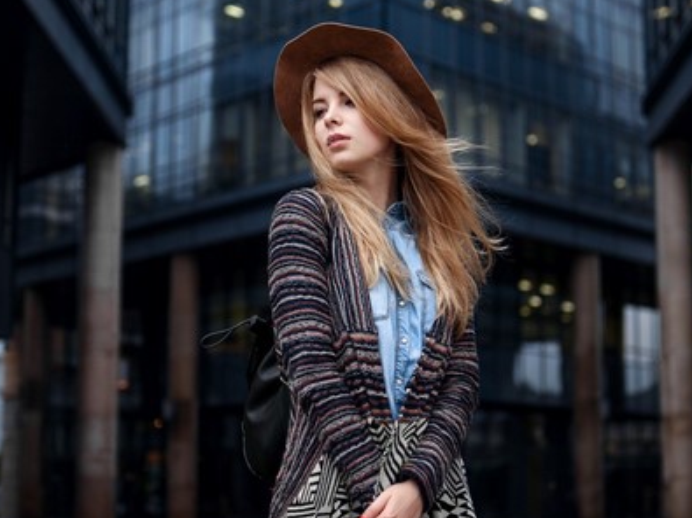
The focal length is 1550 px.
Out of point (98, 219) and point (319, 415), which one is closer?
point (319, 415)

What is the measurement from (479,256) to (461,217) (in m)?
0.10

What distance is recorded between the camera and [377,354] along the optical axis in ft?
9.94

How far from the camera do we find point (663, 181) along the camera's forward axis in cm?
3385

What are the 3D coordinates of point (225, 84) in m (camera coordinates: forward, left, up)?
(42.88, 3.33, 4.81)

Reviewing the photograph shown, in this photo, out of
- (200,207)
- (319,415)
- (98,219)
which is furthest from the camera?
(200,207)

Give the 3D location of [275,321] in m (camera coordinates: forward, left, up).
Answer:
(3.03, 0.14, -0.12)

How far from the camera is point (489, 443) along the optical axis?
44338 millimetres

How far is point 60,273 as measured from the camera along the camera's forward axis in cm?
4907

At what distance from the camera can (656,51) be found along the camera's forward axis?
113 feet

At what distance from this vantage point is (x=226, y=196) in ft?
136

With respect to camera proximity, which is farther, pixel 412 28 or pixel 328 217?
pixel 412 28

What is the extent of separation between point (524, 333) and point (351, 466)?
4201cm

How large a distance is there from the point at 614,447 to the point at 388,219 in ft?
152

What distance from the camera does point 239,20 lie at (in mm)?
42572

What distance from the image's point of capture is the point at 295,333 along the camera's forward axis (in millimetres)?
2960

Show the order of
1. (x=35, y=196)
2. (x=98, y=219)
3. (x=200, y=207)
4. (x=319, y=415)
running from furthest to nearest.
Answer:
(x=35, y=196) > (x=200, y=207) > (x=98, y=219) > (x=319, y=415)

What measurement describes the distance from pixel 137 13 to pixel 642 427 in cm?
2053

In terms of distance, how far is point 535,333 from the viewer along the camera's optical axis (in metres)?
44.9

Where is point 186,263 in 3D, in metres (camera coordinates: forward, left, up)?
(43.41, 4.43, -0.12)

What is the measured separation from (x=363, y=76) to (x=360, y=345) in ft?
2.13

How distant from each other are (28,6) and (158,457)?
84.3 feet

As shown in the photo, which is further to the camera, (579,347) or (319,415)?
(579,347)
